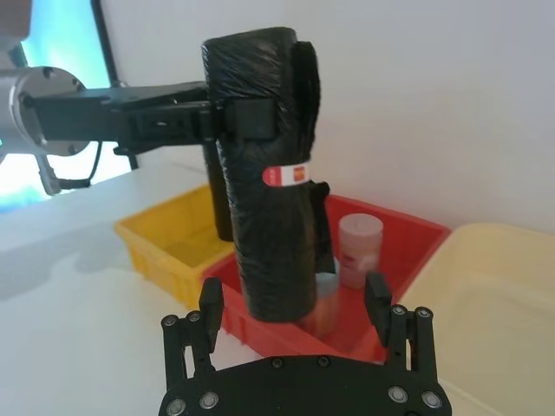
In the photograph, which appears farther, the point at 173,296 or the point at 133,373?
the point at 173,296

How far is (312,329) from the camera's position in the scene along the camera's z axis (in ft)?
1.115

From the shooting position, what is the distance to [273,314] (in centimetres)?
21.0

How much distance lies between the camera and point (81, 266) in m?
0.465

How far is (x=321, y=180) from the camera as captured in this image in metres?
0.590

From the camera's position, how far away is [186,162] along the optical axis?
774mm

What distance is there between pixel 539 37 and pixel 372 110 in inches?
7.71

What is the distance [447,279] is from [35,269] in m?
0.544

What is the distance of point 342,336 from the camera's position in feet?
1.169

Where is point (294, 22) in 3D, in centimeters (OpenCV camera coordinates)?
(2.2, -27.3, 49.9)

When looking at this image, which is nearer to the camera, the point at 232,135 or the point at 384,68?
the point at 232,135

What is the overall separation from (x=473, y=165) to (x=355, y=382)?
40.3cm

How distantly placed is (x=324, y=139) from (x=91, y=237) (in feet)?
1.304

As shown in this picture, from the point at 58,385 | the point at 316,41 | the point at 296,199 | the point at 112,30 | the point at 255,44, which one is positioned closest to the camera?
the point at 255,44

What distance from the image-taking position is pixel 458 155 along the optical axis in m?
0.431

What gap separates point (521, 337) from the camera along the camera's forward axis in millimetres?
351

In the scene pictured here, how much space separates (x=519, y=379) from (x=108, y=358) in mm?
400

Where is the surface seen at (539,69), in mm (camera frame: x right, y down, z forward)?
(267, -142, 346)

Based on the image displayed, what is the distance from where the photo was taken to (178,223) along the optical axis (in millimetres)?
515

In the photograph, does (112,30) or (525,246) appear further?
(112,30)

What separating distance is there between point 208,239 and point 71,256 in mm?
195

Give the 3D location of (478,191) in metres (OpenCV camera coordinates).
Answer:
(0.254, -0.022, 0.432)

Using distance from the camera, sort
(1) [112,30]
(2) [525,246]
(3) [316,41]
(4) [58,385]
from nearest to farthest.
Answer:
1. (4) [58,385]
2. (2) [525,246]
3. (3) [316,41]
4. (1) [112,30]
